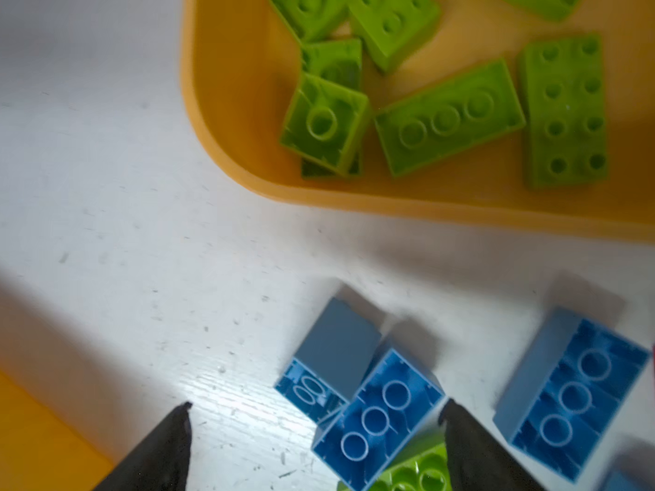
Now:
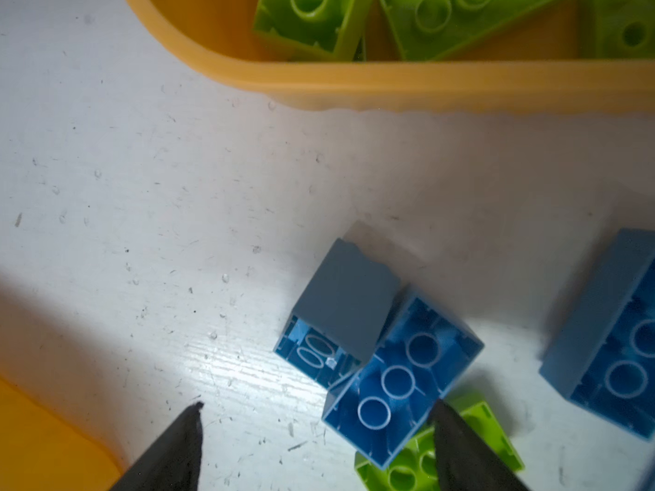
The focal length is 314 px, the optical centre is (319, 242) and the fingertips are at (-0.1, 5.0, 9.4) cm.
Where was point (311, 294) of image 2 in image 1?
[309, 342]
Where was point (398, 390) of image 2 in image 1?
[375, 427]
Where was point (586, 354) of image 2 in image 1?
[525, 407]
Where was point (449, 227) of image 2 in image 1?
[422, 293]
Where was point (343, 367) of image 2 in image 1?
[331, 405]
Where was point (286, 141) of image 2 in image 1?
[296, 213]
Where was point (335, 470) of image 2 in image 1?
out of view
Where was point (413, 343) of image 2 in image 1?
[389, 389]
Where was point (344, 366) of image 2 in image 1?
[332, 405]
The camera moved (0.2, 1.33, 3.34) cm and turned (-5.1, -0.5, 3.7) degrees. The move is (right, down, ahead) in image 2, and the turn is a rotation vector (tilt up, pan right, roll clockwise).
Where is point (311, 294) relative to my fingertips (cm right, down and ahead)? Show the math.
In image 1: (309, 342)
Lens distortion: small, but non-square pixels can throw off triangulation
Estimated depth ~ 11.7 cm
Right of the camera = (x - centre x) * depth / focal length = (311 - 319) * 11.7 / 314 = -0.3 cm
Down from the camera = (y - centre y) * depth / focal length = (294 - 242) * 11.7 / 314 = 1.9 cm
From the fingertips = (right, down, depth) - fingertips = (-0.3, 1.9, 11.7) - (-0.1, 5.0, 9.4) = (-0.2, -3.1, 2.3) cm
Between the fingers? no
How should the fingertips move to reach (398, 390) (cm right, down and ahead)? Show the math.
In image 1: (375, 427)
Lens distortion: small
Corrected for the turn = (375, 427) rotated by (5.1, 0.5, -3.7) degrees = (386, 388)
Disparity in x = 386 - 398 = -12 px
Pixels from centre = 386 - 319 = 67 px
Depth = (focal length * move right - pixels from centre * move ahead) / disparity = (314 * 0.2 - 67 * 3.34) / (-12) = (62.8 - 223.78) / (-12) = -160.98 / (-12) = 13.4 cm
Right of the camera ~ 3.4 cm
Down from the camera ~ 5.9 cm
From the fingertips = (right, down, depth) - fingertips = (3.4, 5.9, 13.4) - (-0.1, 5.0, 9.4) = (3.5, 0.9, 4.0) cm
Between the fingers? no
